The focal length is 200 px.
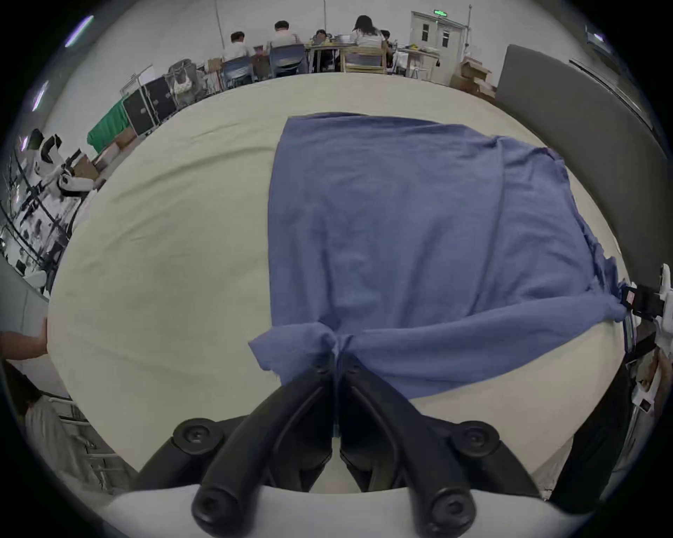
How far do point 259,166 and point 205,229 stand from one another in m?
0.111

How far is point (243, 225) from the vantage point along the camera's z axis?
176mm

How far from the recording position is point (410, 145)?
9.81 inches

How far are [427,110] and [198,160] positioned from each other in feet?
1.719

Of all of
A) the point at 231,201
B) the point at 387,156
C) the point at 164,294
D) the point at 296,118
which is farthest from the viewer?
the point at 296,118

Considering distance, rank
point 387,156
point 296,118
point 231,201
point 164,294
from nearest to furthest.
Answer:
point 164,294 → point 231,201 → point 387,156 → point 296,118

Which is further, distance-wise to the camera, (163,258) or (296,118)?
(296,118)

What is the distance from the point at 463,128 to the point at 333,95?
34.8cm

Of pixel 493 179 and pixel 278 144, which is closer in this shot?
pixel 493 179

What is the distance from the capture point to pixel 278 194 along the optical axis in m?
0.197

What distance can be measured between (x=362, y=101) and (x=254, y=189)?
0.398 m

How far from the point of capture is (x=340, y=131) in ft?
0.882

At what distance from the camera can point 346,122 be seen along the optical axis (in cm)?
28.0

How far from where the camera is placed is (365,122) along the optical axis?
0.281 meters

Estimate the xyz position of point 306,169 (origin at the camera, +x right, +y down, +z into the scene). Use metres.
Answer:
(-0.036, -0.122, 0.218)

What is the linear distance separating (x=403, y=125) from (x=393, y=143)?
81mm

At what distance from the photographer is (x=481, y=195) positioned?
0.205m

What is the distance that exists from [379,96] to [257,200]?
496 millimetres

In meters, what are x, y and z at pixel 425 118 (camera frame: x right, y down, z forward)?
(0.191, -0.329, 0.323)

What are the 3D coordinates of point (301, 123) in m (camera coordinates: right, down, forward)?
(-0.064, -0.263, 0.292)

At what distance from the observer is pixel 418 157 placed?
0.767ft

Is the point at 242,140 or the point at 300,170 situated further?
the point at 242,140

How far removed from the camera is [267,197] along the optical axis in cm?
19.5
